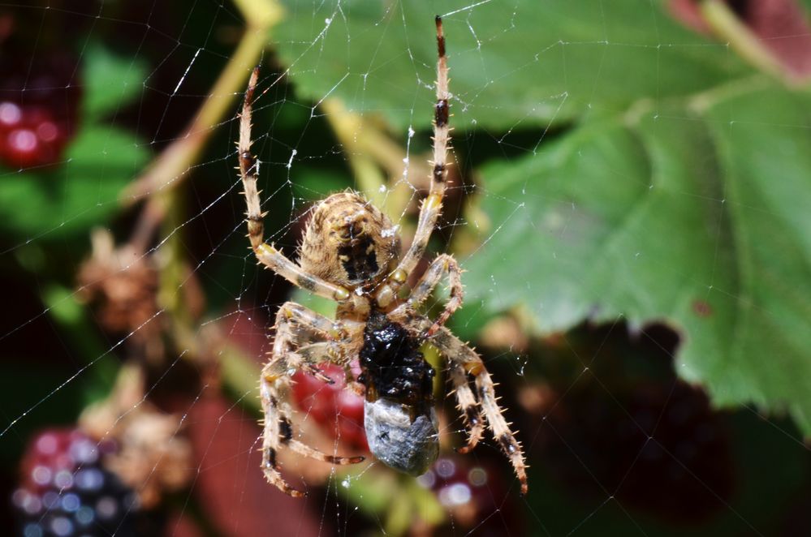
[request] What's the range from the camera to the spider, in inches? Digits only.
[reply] 4.0
